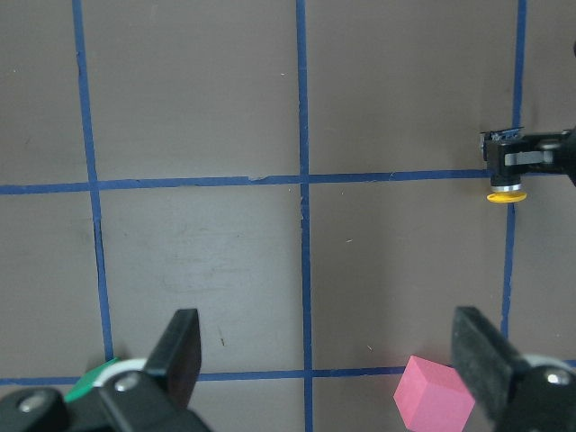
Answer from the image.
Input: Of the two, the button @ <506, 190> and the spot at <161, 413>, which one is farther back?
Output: button @ <506, 190>
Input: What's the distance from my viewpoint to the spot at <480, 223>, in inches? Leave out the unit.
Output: 19.1
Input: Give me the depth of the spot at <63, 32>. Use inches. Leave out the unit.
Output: 17.6
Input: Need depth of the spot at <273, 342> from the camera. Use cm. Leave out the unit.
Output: 50.3
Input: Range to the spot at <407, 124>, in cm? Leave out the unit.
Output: 46.7
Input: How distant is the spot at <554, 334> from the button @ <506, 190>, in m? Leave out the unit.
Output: 0.205
